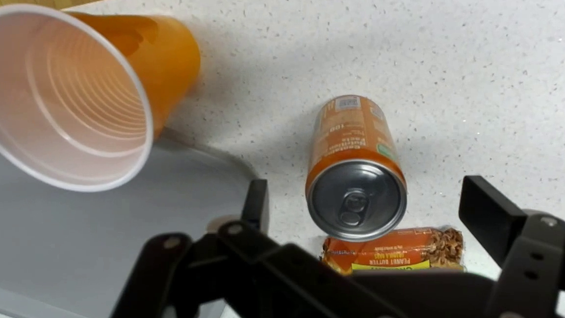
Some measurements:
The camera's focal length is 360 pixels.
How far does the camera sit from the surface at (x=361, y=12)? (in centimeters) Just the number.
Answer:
24.3
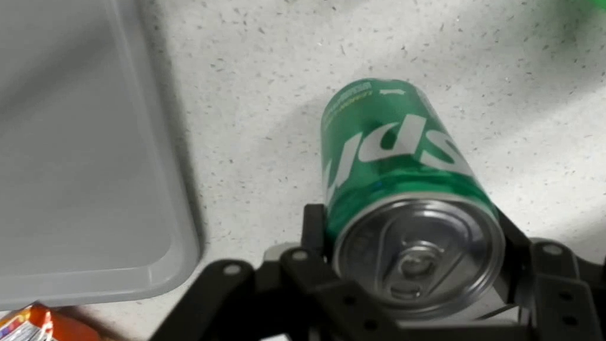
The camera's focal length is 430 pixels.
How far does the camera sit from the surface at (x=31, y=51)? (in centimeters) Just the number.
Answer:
22.8
